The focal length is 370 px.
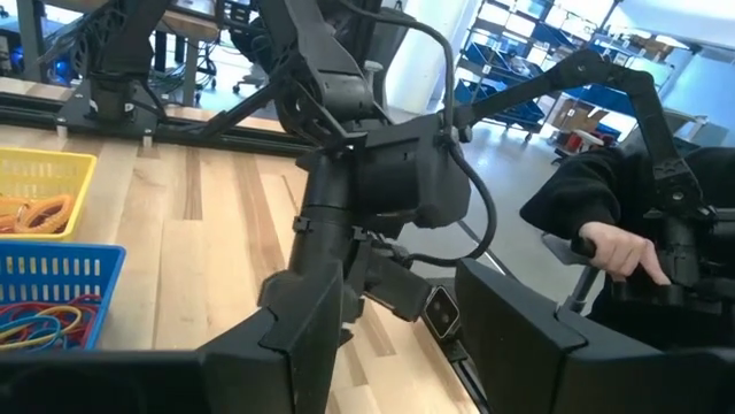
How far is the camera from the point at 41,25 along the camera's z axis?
1589 mm

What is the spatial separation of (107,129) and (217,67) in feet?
10.572

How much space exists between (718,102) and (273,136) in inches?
199.64

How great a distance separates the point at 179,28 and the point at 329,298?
81.37 inches

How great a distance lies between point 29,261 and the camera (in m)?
0.291

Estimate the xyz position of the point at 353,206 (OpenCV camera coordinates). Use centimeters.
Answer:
(-1.3, -0.3, 28.1)

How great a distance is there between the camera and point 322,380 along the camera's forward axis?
78 mm

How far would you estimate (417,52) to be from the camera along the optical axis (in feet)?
13.516

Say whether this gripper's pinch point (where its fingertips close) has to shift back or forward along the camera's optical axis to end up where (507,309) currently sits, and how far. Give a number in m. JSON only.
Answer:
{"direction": "back", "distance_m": 0.034}

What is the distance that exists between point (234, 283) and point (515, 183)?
3.765m

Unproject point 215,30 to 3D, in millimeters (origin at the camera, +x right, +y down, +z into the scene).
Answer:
(-748, -870, 1783)

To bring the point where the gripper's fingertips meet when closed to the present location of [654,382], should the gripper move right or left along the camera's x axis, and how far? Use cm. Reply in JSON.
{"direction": "right", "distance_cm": 2.2}

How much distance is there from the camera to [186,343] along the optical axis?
1.052 feet

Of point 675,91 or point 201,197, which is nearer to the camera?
point 201,197

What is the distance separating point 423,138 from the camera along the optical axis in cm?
24.6

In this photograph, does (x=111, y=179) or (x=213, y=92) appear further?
(x=213, y=92)

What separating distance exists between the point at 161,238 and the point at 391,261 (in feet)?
0.926

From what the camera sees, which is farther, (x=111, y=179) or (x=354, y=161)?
(x=111, y=179)

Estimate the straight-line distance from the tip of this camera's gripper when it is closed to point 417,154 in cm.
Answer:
14.7

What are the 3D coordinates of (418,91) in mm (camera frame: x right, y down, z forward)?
(570, -1397, 4356)

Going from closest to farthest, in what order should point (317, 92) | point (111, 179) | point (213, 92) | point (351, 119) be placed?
point (317, 92) < point (351, 119) < point (111, 179) < point (213, 92)

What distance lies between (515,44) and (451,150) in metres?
4.846

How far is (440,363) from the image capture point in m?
0.384

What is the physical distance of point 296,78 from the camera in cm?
27.8

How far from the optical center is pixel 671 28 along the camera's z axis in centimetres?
412.3

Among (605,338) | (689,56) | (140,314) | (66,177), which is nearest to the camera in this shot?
(605,338)

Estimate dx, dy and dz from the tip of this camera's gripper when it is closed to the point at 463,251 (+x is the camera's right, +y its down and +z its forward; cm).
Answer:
(58.2, 23.8, 225.1)
